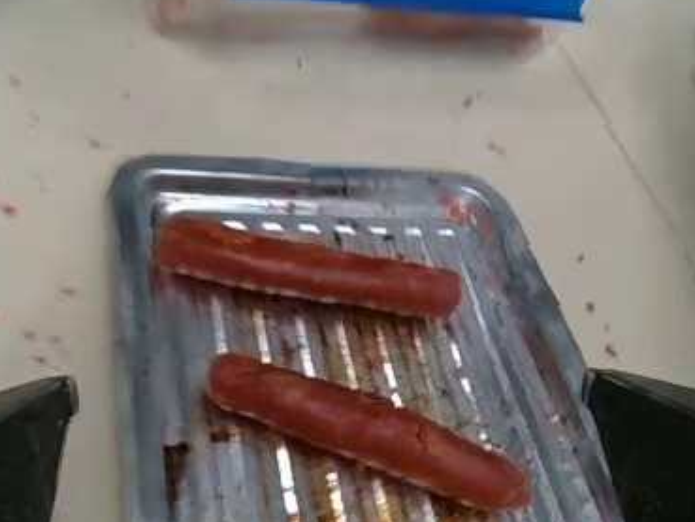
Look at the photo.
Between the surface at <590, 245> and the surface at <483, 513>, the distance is 5.3 inches.
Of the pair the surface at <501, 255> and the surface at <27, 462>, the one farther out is the surface at <501, 255>.
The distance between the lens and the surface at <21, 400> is 3.3 inches.
